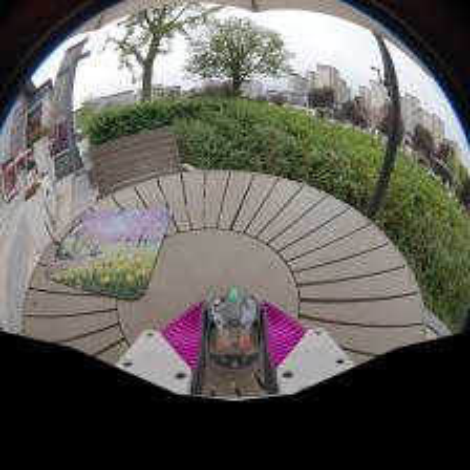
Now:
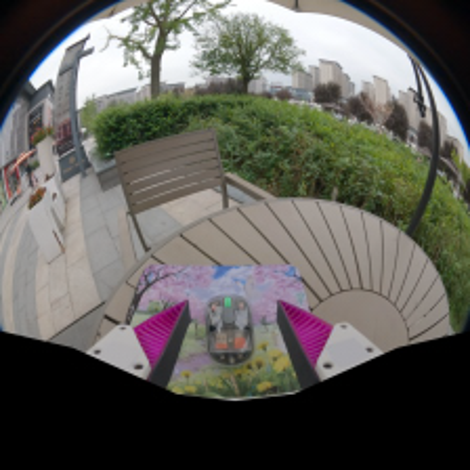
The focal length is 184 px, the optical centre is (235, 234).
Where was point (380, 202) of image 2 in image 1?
[349, 191]
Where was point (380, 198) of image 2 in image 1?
[349, 187]
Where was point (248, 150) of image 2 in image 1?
[225, 148]
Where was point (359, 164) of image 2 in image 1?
[329, 157]
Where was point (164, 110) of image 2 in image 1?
[152, 112]
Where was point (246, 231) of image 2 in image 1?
[154, 192]
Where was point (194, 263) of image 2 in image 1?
[111, 210]
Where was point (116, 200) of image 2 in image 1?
hidden
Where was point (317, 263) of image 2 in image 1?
[195, 208]
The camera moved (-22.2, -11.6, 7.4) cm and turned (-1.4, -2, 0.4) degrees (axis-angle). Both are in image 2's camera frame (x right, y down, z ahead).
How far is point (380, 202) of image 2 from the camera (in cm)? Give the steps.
In image 1: (349, 191)
Lens distortion: too large to triangulate
Depth: about 112.3 cm
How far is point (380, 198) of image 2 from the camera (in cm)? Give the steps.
In image 1: (349, 187)
Lens distortion: too large to triangulate
Depth: about 111.0 cm
